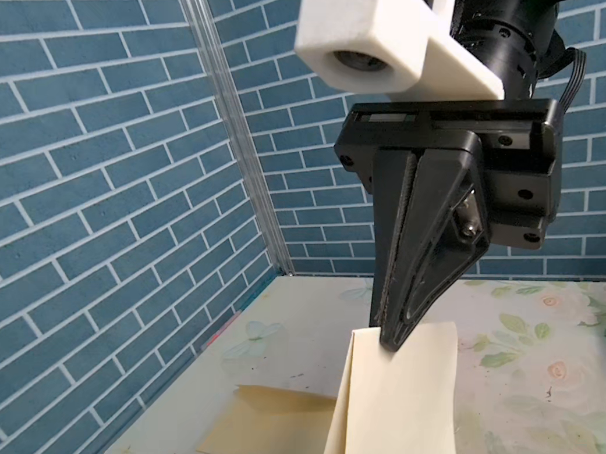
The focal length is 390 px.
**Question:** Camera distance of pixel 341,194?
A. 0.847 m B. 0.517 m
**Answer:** A.

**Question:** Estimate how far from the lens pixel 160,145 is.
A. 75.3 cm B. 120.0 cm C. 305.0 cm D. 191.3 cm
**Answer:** A.

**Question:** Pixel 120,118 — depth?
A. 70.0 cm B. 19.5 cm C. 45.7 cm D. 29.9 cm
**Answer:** A.

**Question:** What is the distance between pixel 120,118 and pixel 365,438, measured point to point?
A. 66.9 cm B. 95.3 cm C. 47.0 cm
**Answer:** A.

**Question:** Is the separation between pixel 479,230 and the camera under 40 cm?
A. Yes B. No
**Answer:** A.

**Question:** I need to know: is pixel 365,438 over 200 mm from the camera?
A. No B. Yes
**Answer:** A.

